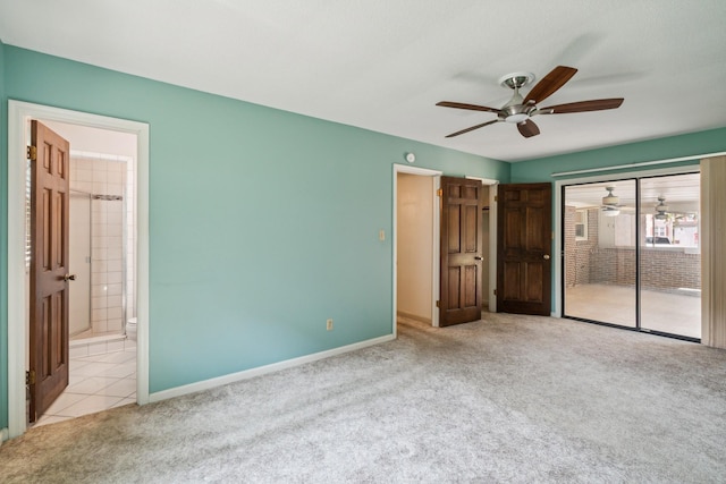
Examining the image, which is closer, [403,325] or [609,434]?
[609,434]

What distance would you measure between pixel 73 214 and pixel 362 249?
3.58 meters

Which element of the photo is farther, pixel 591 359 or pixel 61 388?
pixel 591 359

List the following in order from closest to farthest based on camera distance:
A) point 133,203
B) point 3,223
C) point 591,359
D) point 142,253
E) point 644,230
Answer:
point 3,223 < point 142,253 < point 591,359 < point 133,203 < point 644,230

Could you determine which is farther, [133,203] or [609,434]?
[133,203]

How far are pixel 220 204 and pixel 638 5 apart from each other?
10.0ft

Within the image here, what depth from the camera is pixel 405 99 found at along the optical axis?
9.83ft

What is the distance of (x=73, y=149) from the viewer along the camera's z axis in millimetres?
3781

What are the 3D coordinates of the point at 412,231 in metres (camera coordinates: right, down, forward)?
(0.75, -0.16, 5.03)

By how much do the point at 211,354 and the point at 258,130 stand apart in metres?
2.04

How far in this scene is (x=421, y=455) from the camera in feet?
6.44

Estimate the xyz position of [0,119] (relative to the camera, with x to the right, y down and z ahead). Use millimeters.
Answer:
(-2258, -763, 2062)

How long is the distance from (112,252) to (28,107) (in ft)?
8.25

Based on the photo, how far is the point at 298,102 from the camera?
307 centimetres

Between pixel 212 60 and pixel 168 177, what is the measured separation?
960 millimetres

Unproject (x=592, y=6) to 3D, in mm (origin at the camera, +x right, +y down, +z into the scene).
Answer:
(1199, -1232, 1728)

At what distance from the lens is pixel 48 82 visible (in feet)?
7.33

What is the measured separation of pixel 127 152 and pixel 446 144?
13.3ft

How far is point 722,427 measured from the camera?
2.25m

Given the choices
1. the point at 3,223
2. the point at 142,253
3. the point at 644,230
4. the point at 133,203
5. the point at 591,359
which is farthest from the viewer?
the point at 644,230

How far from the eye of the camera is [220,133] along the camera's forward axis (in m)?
2.88

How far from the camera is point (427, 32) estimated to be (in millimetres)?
1982

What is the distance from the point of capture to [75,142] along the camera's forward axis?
3787mm
